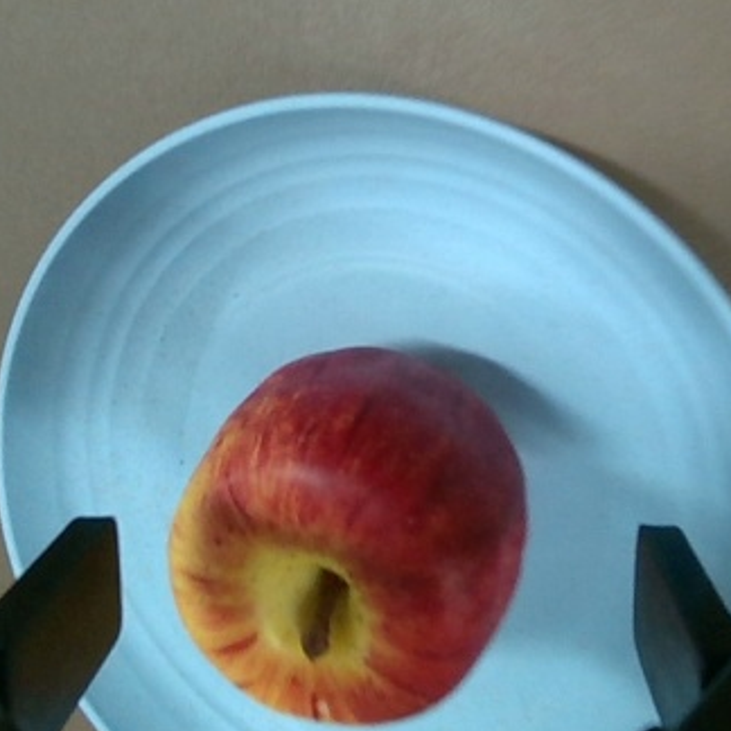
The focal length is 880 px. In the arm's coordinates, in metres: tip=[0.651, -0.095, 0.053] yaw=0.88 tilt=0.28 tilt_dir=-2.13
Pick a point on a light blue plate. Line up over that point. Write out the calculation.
Light blue plate: pixel (298, 224)
Going straight down, the gripper lands at: (378, 575)
Offset right in the picture ~ -0.035 m
Offset up in the picture ~ 0.062 m
Picture right, in the arm's axes = (cos(yaw), sin(yaw)) = (cos(0.88), sin(0.88)) = (0.637, 0.771)
Picture up, in the arm's axes = (-sin(yaw), cos(yaw)) = (-0.771, 0.637)
Move = offset right * picture right + offset up * picture up = -0.035 * (0.637, 0.771) + 0.062 * (-0.771, 0.637) = (-0.070, 0.013) m
New position = tip + move = (0.651, -0.095) + (-0.070, 0.013) = (0.581, -0.082) m
Length of the move = sqrt((-0.070)**2 + 0.013**2) = 0.071 m
Lined up already (within 0.02 m)? 0.071 >= 0.02, so no
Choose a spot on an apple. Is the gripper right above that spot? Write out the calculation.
Apple: pixel (348, 529)
Going straight down, the gripper lands at: (378, 575)
Offset right in the picture ~ -0.003 m
Offset up in the picture ~ 0.013 m
Picture right, in the arm's axes = (cos(yaw), sin(yaw)) = (cos(0.88), sin(0.88)) = (0.637, 0.771)
Picture up, in the arm's axes = (-sin(yaw), cos(yaw)) = (-0.771, 0.637)
Move = offset right * picture right + offset up * picture up = -0.003 * (0.637, 0.771) + 0.013 * (-0.771, 0.637) = (-0.012, 0.006) m
New position = tip + move = (0.651, -0.095) + (-0.012, 0.006) = (0.639, -0.089) m
Length of the move = sqrt((-0.012)**2 + 0.006**2) = 0.013 m
Lined up (within 0.02 m)? 0.013 < 0.02, so yes
